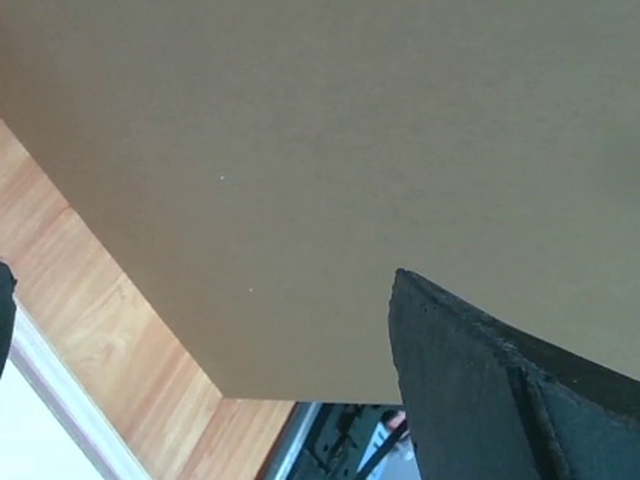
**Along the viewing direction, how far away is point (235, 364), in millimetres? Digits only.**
419

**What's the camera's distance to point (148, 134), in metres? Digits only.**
0.288

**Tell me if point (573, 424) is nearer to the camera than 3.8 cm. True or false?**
false

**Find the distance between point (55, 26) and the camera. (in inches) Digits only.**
10.1

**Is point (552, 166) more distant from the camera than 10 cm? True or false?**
true

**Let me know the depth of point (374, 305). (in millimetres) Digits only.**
335

